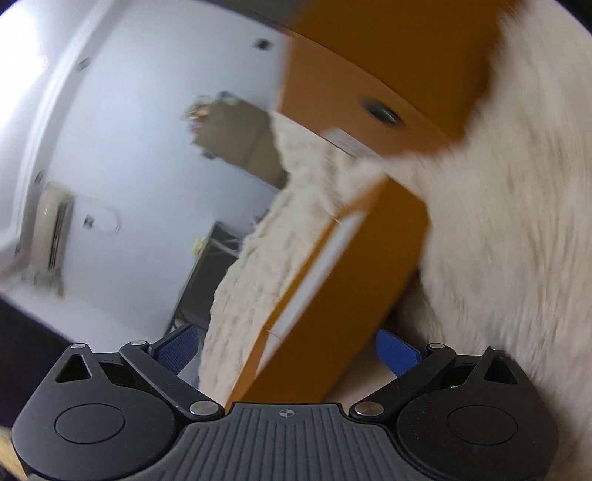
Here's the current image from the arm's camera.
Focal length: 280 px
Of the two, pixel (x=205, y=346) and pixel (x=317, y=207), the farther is pixel (x=205, y=346).
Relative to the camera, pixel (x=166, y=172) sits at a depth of 1620 mm.
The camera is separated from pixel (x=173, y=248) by 1801 mm.
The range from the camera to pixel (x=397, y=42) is 79 mm.
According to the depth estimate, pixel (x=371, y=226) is 124 mm from the camera.
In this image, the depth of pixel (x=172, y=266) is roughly 1844 mm.
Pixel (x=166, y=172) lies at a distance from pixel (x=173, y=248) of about 517 mm.
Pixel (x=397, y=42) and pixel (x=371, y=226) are 86 mm apart.
